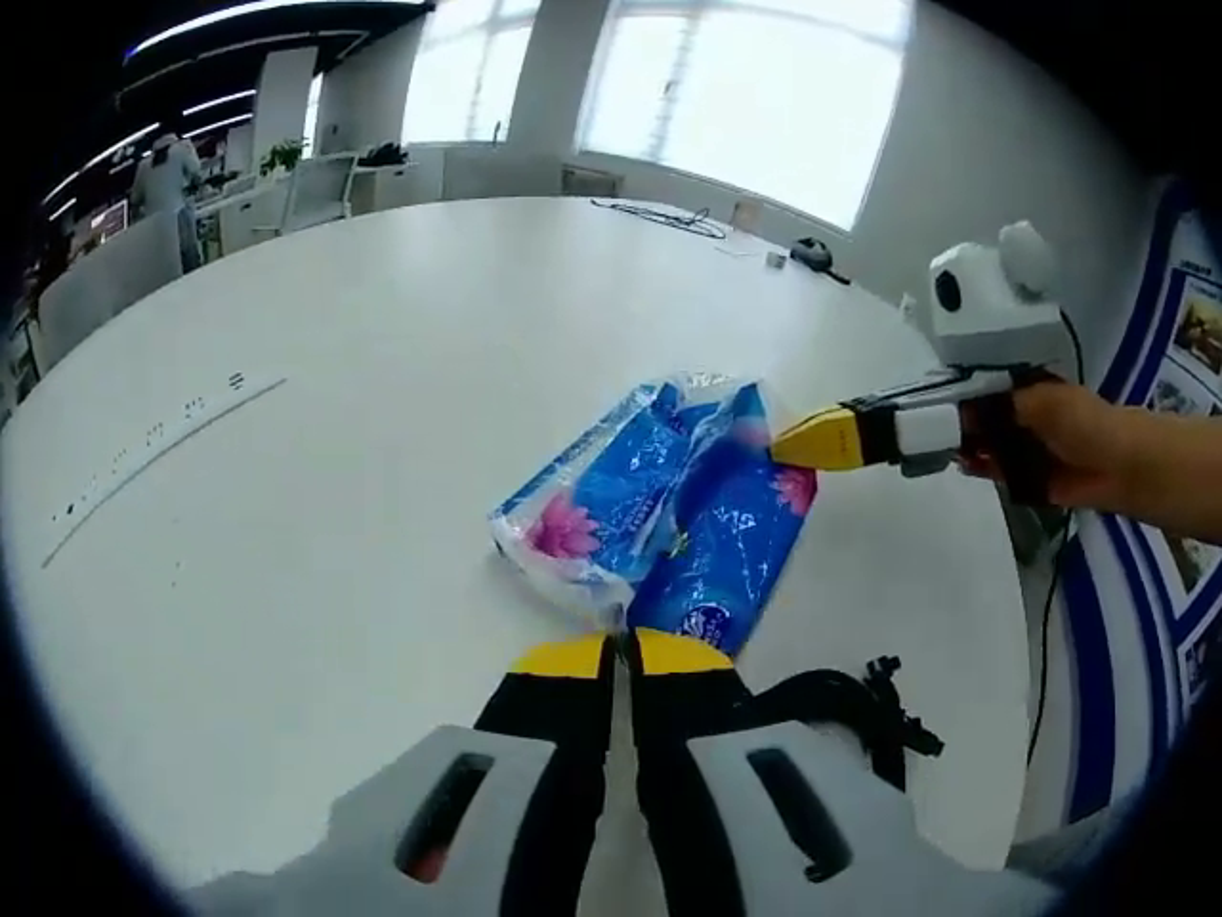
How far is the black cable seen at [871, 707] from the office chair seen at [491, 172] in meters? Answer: 1.520
